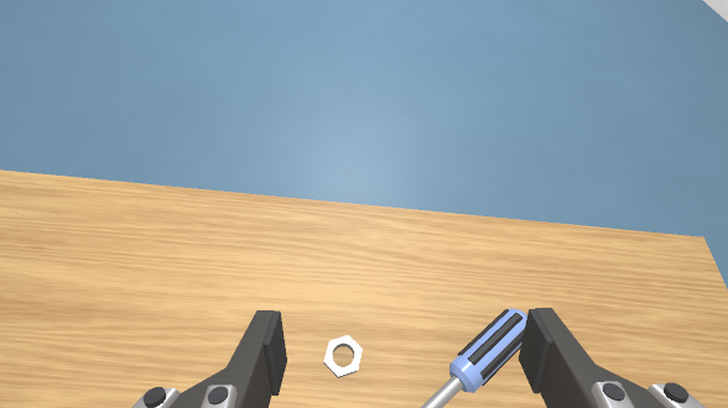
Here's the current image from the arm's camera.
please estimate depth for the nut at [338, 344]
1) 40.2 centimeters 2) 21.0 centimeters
2
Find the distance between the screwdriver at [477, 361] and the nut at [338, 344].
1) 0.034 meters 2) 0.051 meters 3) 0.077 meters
3
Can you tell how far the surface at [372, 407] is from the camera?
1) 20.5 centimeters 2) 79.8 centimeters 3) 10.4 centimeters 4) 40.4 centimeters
1
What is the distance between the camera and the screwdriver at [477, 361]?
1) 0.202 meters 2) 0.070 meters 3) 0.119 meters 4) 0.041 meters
1
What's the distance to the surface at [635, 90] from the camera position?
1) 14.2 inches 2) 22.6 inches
1
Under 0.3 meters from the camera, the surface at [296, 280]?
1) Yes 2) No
1
